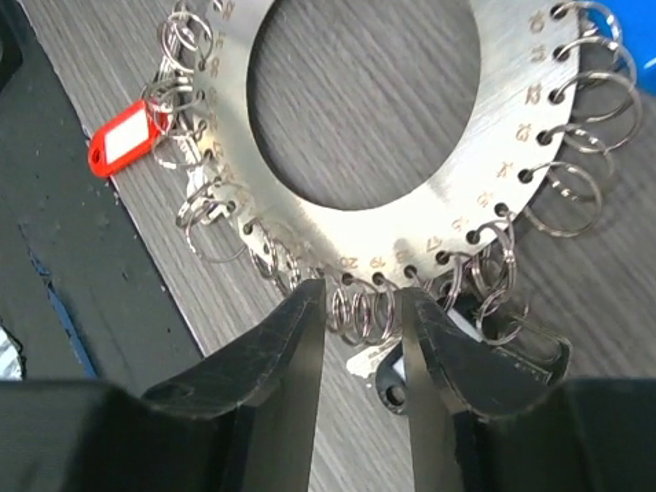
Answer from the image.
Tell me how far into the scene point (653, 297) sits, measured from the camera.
Around 13.6 centimeters
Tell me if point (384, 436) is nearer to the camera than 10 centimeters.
No
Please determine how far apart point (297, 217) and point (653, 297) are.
Around 11.2 centimeters
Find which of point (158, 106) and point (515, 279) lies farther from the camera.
Point (158, 106)
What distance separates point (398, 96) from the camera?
Around 17.1 centimeters
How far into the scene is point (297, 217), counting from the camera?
Around 18.8 centimeters
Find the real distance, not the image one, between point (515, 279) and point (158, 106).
Around 15.3 centimeters
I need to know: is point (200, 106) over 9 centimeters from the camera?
Yes
